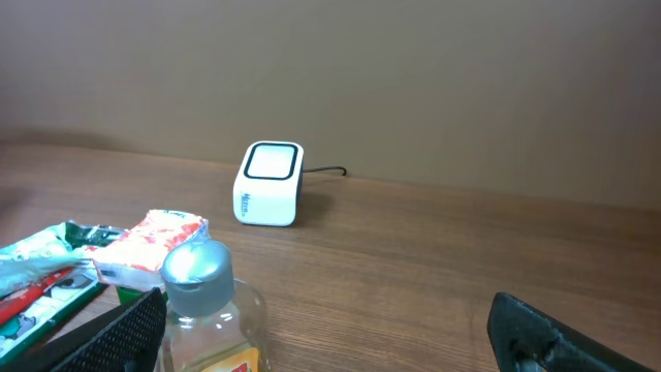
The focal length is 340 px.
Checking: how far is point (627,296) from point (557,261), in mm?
About 72 mm.
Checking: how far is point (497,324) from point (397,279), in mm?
About 307 mm.
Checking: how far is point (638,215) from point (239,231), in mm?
About 629 mm.
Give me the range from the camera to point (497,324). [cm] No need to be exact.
About 9 cm.
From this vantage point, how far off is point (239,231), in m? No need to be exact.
About 0.47 m.
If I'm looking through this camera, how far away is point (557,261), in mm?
About 423 mm.
